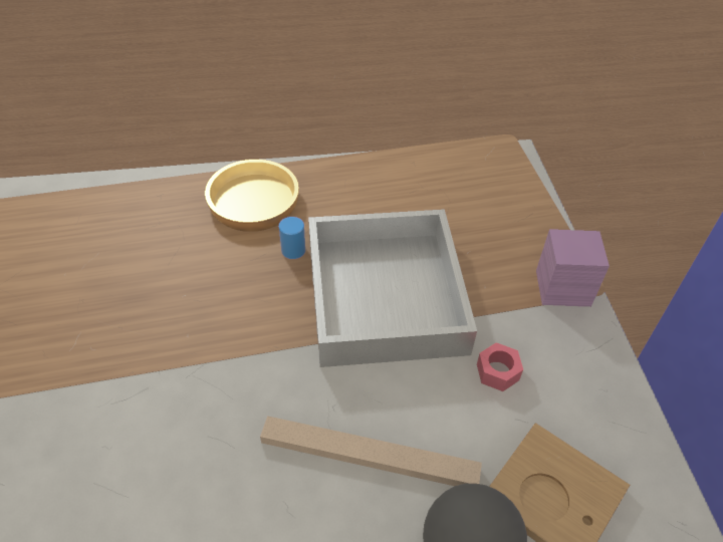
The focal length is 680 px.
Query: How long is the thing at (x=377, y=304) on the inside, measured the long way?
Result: 5.1 inches
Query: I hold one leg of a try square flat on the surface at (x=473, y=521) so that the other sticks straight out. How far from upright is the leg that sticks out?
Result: 10°
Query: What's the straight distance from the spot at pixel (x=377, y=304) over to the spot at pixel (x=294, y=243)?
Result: 3.8 inches
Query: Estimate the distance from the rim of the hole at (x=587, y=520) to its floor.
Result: 0.2 inches
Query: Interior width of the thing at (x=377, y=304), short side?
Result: 4.5 inches
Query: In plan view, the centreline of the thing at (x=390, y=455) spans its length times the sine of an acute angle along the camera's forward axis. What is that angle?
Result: 13°
